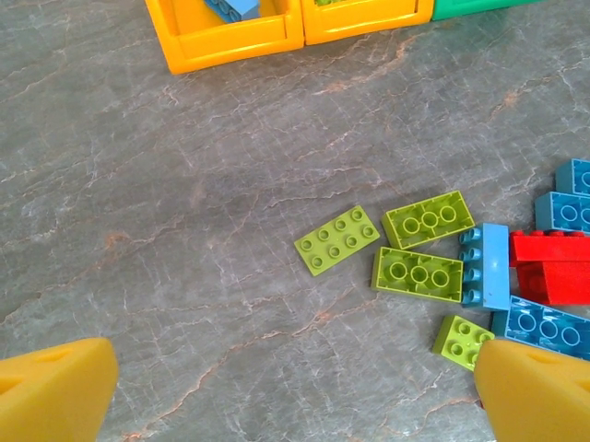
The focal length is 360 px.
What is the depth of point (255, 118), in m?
0.33
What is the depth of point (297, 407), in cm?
26.6
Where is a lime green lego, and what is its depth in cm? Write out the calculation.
Pixel: (348, 232)
Endpoints: (303, 260), (370, 220)
Apparent size = √((370 − 303)² + (260 − 220)²) = 78 px
Physical size ≈ 6.3 cm
Distance = focal length × physical size ÷ apparent size = 360 × 6.3 ÷ 78 = 29.1 cm
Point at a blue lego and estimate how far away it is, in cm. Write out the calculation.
Pixel: (484, 243)
Endpoints: (483, 223), (485, 308)
Apparent size = √((485 − 483)² + (308 − 223)²) = 85 px
Physical size ≈ 6.3 cm
Distance = focal length × physical size ÷ apparent size = 360 × 6.3 ÷ 85 = 26.7 cm
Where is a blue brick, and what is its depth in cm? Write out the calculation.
Pixel: (558, 211)
Endpoints: (561, 229), (564, 193)
Apparent size = √((564 − 561)² + (229 − 193)²) = 36 px
Physical size ≈ 3.0 cm
Distance = focal length × physical size ÷ apparent size = 360 × 3.0 ÷ 36 = 30.0 cm
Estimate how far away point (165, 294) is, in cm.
28.6
